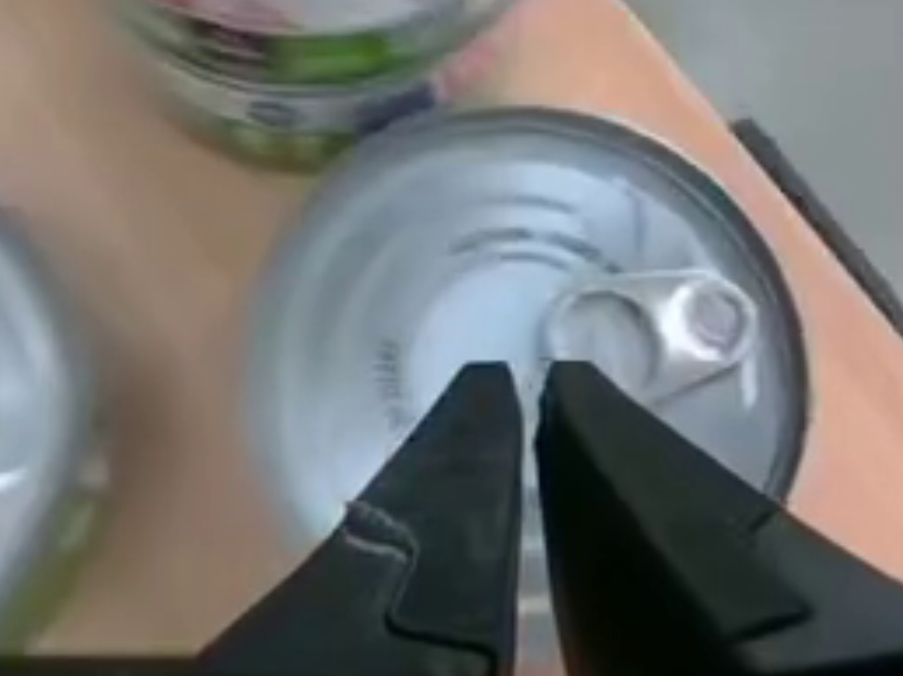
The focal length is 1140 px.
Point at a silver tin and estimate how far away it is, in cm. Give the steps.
Location: (509, 232)
Opposite edges: (255, 345), (787, 286)
Apparent span = sqrt((787 - 255)^2 + (345 - 286)^2) = 535 px
Actual span ≈ 8.0 cm
Depth = focal length * actual span / apparent span = 1140 * 8.0 / 535 = 17.0 cm
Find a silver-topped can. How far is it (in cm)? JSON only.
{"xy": [285, 29], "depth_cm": 17.3}
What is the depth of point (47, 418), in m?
0.166
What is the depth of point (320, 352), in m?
0.168
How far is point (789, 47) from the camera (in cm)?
127.3
